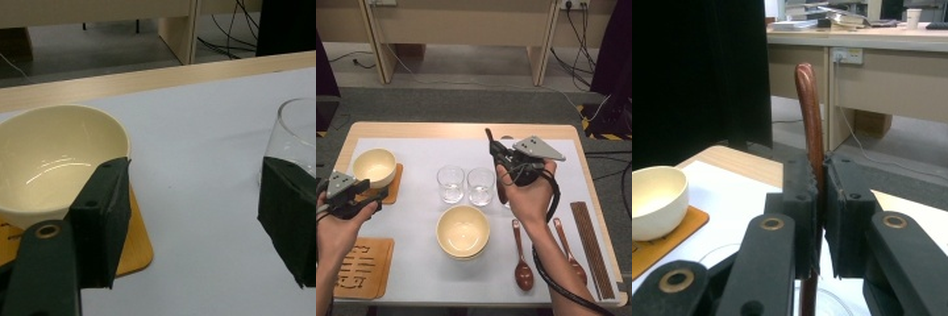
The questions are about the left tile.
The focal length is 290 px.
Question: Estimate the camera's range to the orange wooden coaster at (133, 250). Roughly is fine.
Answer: 24 cm

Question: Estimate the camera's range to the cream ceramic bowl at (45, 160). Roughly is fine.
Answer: 28 cm

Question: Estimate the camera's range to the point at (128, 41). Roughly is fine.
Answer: 213 cm

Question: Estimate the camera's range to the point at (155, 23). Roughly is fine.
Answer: 242 cm

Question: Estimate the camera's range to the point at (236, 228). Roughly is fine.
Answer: 26 cm

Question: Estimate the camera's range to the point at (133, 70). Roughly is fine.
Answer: 182 cm

